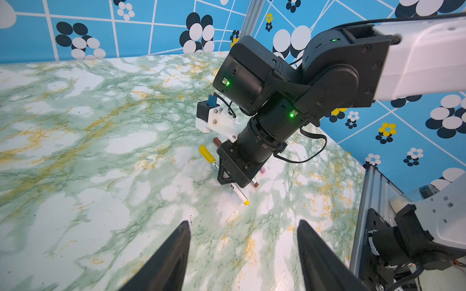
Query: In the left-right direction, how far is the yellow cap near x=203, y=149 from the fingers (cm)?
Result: From here, 7.6 centimetres to the left.
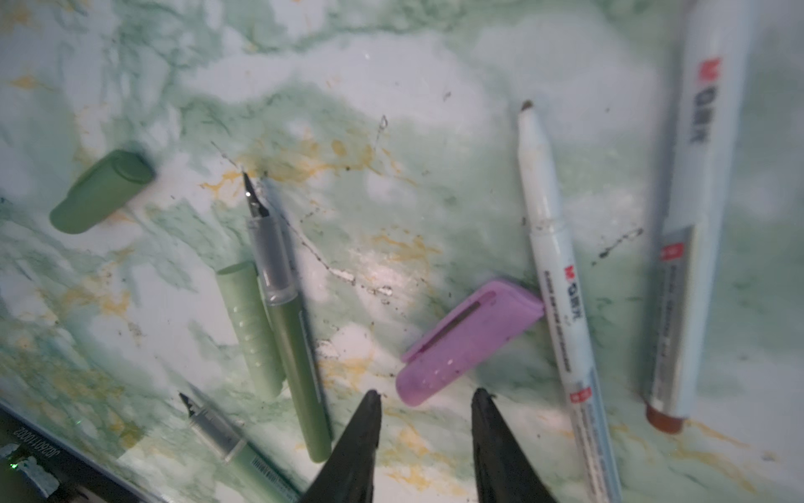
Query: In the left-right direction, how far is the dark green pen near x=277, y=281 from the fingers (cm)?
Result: From here, 5.4 centimetres to the left.
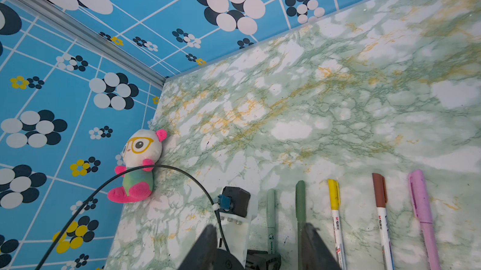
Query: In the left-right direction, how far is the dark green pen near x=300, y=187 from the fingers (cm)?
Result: From here, 7.3 centimetres to the right.
